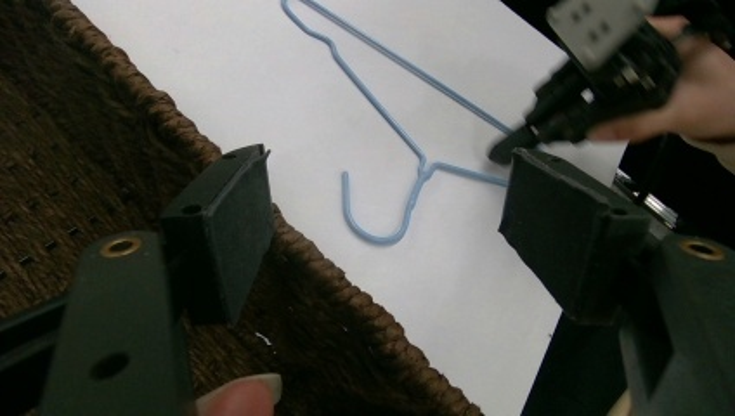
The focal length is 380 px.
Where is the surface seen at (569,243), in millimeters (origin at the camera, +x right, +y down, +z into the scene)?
(46, 8, 86)

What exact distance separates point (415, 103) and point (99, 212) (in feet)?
0.854

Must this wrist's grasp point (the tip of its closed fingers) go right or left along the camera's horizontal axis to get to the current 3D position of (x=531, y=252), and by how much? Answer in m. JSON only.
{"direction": "right", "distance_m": 0.040}

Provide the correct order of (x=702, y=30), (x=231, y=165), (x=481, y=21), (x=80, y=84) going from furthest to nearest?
(x=481, y=21)
(x=702, y=30)
(x=80, y=84)
(x=231, y=165)

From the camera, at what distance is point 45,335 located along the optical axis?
0.205ft

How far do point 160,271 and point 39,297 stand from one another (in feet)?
0.539

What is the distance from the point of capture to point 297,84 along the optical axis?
30.9cm

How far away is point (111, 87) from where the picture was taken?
4.94 inches

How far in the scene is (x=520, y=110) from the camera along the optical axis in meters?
0.412

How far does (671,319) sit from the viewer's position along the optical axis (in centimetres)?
6.2

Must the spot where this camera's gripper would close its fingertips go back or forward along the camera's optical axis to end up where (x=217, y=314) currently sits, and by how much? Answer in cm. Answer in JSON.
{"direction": "back", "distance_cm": 2.7}

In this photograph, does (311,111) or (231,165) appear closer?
(231,165)

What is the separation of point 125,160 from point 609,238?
0.193 m

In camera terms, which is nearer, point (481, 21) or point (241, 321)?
point (241, 321)

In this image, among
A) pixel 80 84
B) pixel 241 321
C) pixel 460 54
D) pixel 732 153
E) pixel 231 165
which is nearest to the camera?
pixel 231 165

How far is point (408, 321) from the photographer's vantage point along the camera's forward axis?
0.241 m

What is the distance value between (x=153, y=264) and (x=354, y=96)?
28.0 cm

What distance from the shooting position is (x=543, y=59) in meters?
0.498

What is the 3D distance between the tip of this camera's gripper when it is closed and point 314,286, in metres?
0.035

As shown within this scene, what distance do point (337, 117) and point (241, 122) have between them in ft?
0.249

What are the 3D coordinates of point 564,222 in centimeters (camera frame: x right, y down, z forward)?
(4.6, 0.3, 8.8)

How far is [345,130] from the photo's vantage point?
30.3cm

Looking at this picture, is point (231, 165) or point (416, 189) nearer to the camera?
point (231, 165)

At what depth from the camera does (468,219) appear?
0.997ft

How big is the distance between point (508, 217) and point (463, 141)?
24.8cm

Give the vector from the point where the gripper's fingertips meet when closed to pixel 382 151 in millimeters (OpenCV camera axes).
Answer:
(7, -41, 198)

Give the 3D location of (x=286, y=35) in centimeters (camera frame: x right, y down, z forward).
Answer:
(-7.2, -15.4, 33.4)
